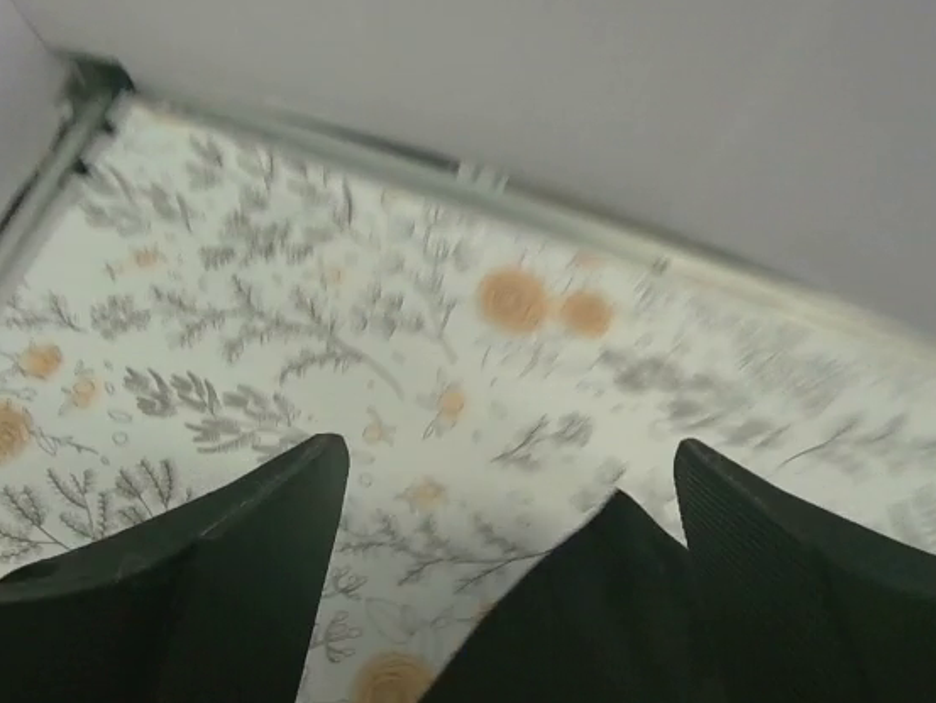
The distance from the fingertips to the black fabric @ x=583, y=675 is 19.5 centimeters.
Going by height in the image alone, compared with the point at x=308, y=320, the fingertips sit lower.
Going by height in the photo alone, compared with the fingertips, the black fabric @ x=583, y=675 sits lower.
